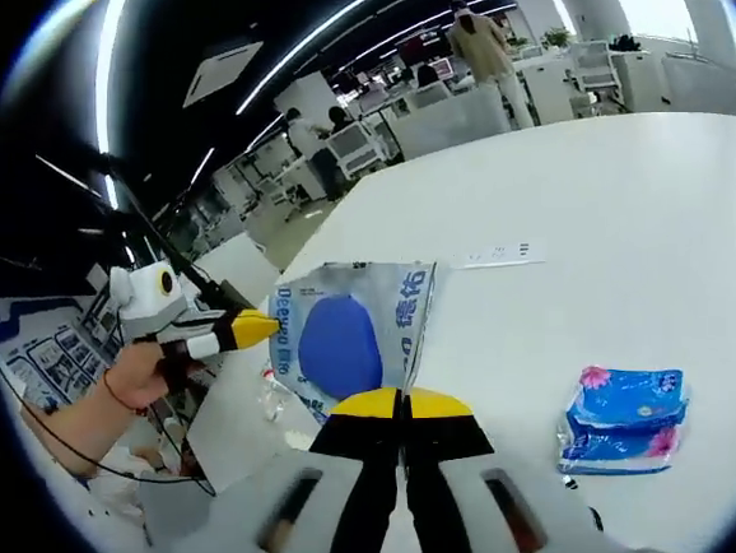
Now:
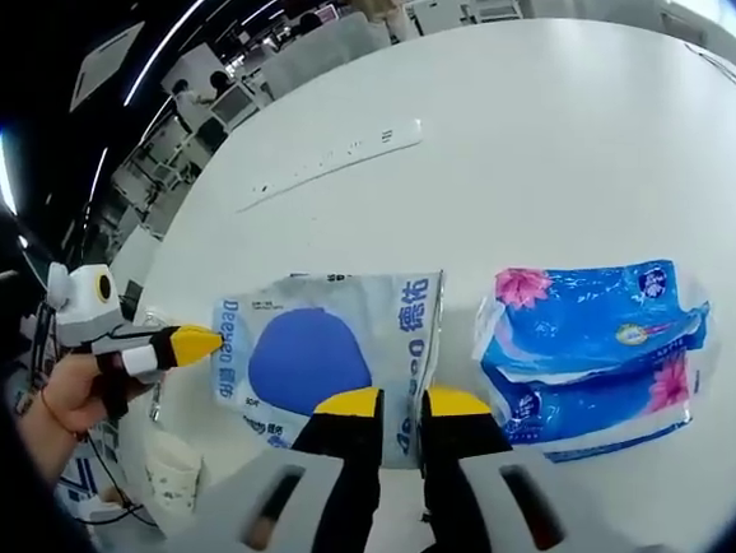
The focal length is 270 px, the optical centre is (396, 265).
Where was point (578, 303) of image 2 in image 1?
[622, 390]
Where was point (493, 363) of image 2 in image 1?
[572, 413]
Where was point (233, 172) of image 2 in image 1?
[375, 229]
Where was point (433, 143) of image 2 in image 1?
[557, 263]
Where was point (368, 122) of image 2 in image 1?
[507, 226]
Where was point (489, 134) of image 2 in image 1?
[595, 262]
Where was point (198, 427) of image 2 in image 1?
hidden
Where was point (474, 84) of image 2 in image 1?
[588, 205]
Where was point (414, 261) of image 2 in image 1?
[537, 351]
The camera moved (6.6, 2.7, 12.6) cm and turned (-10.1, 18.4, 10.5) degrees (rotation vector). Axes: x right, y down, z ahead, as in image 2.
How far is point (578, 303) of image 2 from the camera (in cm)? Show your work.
In image 1: (622, 390)
Lens distortion: too large to triangulate
Estimated depth ≈ 12.7 cm
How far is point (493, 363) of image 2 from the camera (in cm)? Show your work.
In image 1: (572, 413)
Lens distortion: too large to triangulate
Estimated depth ≈ 10.7 cm
